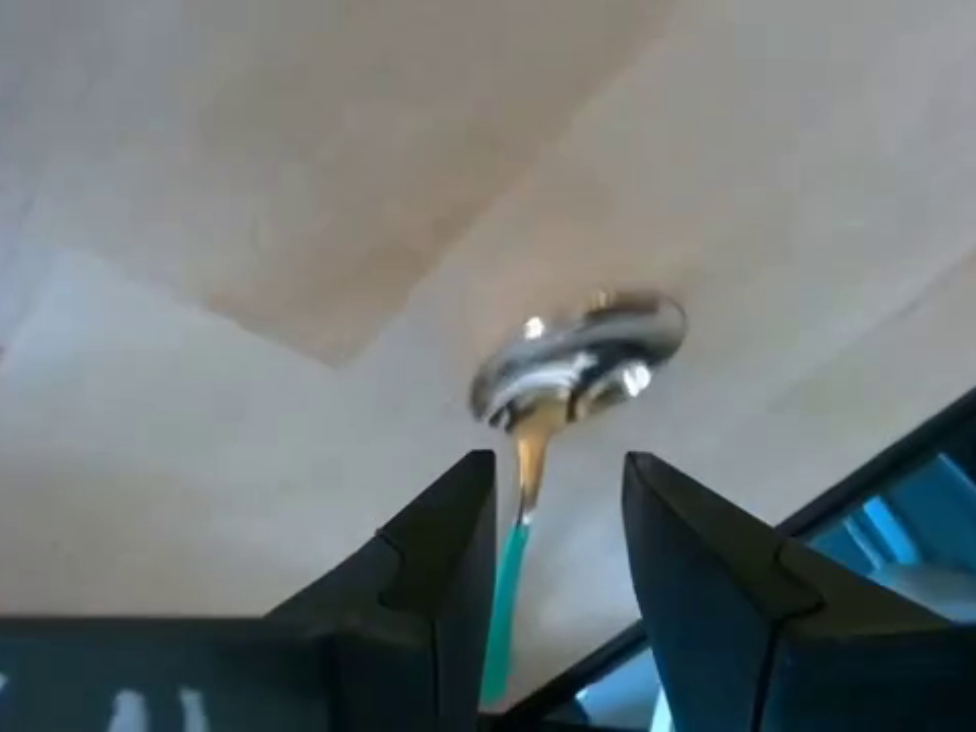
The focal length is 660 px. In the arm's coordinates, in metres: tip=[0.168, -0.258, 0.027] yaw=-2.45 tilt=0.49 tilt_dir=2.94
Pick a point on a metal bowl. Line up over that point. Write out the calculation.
Metal bowl: pixel (582, 364)
Spot straight below the gripper: (491, 327)
Error right in the picture ~ 0.021 m
Error up in the picture ~ -0.015 m
Picture right, in the arm's axes = (cos(yaw), sin(yaw)) = (cos(-2.45), sin(-2.45)) = (-0.770, -0.638)
Picture up, in the arm's axes = (-sin(yaw), cos(yaw)) = (0.638, -0.770)
Move = error right * picture right + error up * picture up = 0.021 * (-0.770, -0.638) + (-0.015) * (0.638, -0.770) = (-0.026, -0.002) m
Target = tip + move = (0.168, -0.258) + (-0.026, -0.002) = (0.142, -0.260) m
Distance to move = sqrt((-0.026)**2 + (-0.002)**2) = 0.026 m
Already lined up (within 0.02 m)? 0.026 >= 0.02, so no
